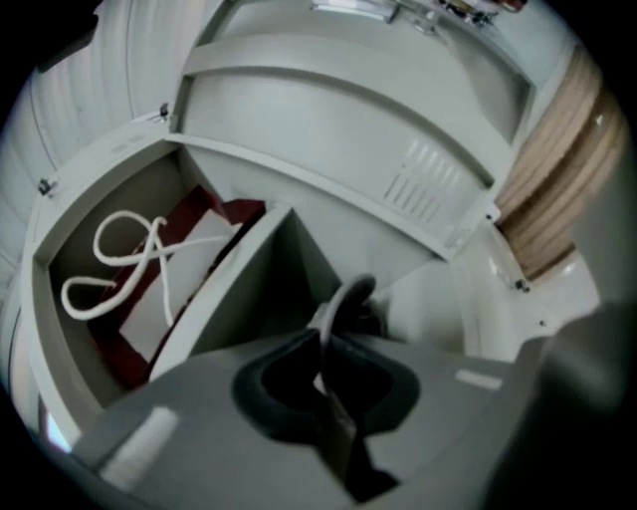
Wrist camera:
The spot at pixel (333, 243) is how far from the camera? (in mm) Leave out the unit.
212
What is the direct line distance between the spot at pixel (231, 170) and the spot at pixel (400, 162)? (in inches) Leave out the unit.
8.1
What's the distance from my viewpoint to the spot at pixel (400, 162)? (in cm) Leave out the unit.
11.5
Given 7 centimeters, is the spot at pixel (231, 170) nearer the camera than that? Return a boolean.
false
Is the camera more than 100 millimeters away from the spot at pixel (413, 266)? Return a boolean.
true
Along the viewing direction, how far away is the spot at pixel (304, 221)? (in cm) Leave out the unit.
20.1
